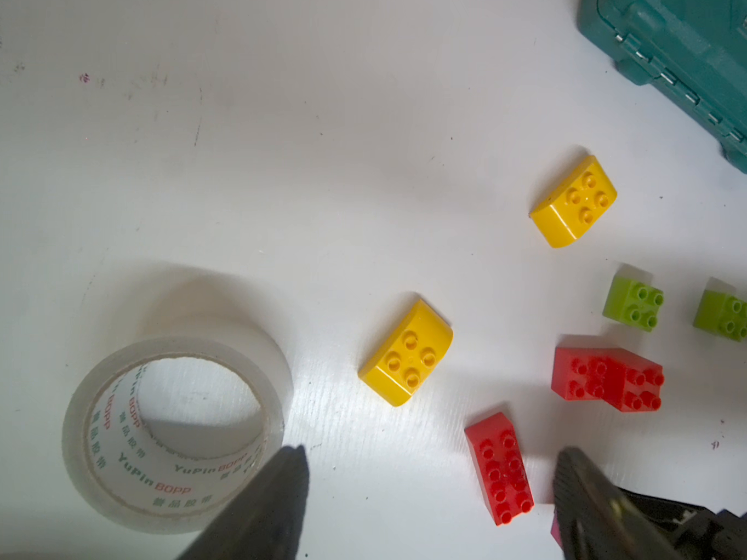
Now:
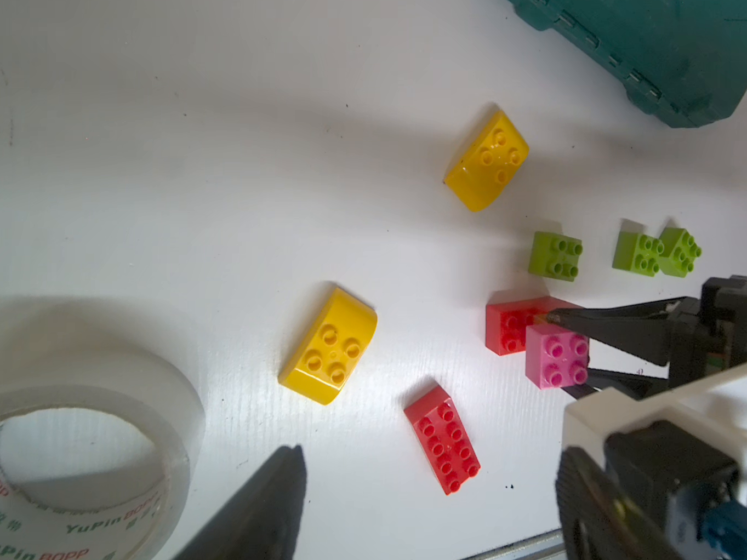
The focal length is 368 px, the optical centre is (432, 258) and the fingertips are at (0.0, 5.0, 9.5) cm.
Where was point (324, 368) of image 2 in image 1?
[401, 371]
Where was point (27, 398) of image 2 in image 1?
[179, 344]
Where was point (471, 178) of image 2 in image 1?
[557, 216]
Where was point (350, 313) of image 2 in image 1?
[430, 325]
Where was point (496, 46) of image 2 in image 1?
[593, 96]
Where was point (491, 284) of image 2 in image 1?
[564, 322]
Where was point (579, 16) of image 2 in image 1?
[681, 74]
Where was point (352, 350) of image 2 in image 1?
[428, 359]
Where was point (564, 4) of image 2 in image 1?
[667, 62]
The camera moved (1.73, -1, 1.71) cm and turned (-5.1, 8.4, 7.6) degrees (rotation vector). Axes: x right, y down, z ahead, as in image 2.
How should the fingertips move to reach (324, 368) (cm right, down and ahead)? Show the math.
In image 1: (401, 371)
Lens distortion: small
Corrected for the turn = (401, 371) rotated by (5.1, -8.4, -7.6) degrees = (360, 345)
Shift in x = 360 − 324 = 36 px
Pixels from centre = 360 − 432 = -72 px
Depth = (focal length × move right − pixels from centre × move ahead) / shift = (368 × 1.73 − (-72) × 1.71) / 36 = (636.64 − (-123.12)) / 36 = 759.76 / 36 = 21.1 cm
Right of the camera ≈ -6.2 cm
Down from the camera ≈ 5.9 cm
From the fingertips = (right, down, depth) − fingertips = (-6.2, 5.9, 21.1) − (0.0, 5.0, 9.5) = (-6.2, 0.9, 11.6) cm
Between the fingers? no
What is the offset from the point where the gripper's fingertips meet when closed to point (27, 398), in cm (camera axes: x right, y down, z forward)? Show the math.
In image 1: (179, 344)
Lens distortion: small
Corrected for the turn = (179, 344) rotated by (5.1, -8.4, -7.6) degrees = (111, 358)
Shift in x = 111 − 27 = 84 px
Pixels from centre = 111 − 432 = -321 px
Depth = (focal length × move right − pixels from centre × move ahead) / shift = (368 × 1.73 − (-321) × 1.71) / 84 = (636.64 − (-548.91)) / 84 = 1185.55 / 84 = 14.1 cm
Right of the camera ≈ -15.6 cm
Down from the camera ≈ 5.0 cm
From the fingertips = (right, down, depth) − fingertips = (-15.6, 5.0, 14.1) − (0.0, 5.0, 9.5) = (-15.6, 0.0, 4.6) cm
Between the fingers? no
